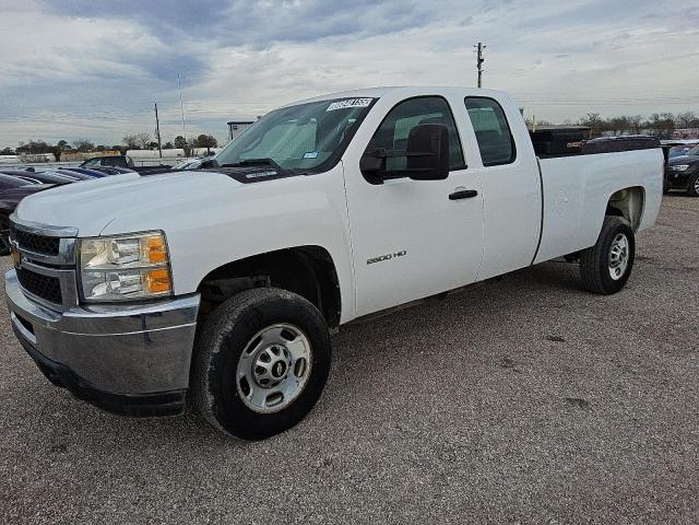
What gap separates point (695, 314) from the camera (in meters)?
4.95

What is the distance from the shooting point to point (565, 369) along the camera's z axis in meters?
3.83

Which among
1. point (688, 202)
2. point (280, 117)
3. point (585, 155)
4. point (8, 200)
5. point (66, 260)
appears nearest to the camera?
point (66, 260)

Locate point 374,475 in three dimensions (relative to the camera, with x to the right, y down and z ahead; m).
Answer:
(0.12, 1.05, 2.69)

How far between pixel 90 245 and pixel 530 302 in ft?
13.9

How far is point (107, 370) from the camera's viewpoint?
8.29ft

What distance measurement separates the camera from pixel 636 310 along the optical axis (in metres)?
5.11

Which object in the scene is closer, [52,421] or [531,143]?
[52,421]

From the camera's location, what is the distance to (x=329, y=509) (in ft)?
8.08

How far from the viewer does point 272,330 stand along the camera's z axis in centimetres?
294

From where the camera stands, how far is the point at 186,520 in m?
2.42

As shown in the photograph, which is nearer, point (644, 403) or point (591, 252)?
point (644, 403)

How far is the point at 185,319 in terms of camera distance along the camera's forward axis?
100 inches

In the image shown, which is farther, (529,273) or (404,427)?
(529,273)

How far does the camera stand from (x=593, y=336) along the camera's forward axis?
175 inches

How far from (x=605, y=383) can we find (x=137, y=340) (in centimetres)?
292

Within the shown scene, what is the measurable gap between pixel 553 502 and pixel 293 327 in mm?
1526

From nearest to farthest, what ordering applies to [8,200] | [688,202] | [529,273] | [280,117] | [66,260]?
[66,260] → [280,117] → [529,273] → [8,200] → [688,202]

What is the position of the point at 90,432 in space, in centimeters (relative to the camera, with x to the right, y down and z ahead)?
(-151, 99, 316)

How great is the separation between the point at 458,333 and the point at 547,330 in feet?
2.50

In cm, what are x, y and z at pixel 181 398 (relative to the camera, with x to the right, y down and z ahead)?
(-82, 67, 266)

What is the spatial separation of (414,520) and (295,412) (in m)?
0.97

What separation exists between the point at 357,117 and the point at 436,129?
590 mm
